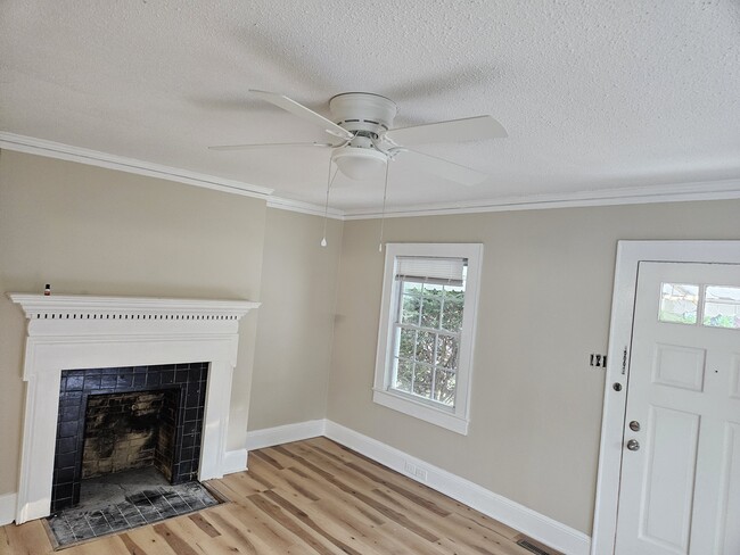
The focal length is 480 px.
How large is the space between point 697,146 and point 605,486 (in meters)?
2.12

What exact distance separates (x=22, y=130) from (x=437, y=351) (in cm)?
333

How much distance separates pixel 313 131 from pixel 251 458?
3197mm

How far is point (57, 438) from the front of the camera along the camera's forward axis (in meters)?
3.11

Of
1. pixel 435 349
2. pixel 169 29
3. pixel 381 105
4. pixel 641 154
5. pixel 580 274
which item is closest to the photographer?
pixel 169 29

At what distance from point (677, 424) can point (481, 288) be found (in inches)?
62.5

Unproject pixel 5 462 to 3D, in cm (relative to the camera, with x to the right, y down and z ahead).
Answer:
(-227, 115, 298)

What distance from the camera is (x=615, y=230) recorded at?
3.09 m

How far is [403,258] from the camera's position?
14.8ft

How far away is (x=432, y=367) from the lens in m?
4.21

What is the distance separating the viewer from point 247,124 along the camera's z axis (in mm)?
2266

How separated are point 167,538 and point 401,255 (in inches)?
112

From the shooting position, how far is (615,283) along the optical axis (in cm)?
306

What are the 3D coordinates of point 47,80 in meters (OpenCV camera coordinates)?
(-1.30, -0.79, 1.92)

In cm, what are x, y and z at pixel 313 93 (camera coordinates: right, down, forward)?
(-21, -69, 180)

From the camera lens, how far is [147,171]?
3.44m

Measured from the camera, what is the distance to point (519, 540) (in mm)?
3285

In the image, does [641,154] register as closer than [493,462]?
Yes

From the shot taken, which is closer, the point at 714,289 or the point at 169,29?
the point at 169,29

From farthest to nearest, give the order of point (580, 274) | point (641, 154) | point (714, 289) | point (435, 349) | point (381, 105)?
point (435, 349), point (580, 274), point (714, 289), point (641, 154), point (381, 105)

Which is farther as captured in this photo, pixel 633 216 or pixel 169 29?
pixel 633 216

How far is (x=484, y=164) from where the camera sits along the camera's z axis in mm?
2693

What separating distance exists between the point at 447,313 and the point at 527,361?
0.86m
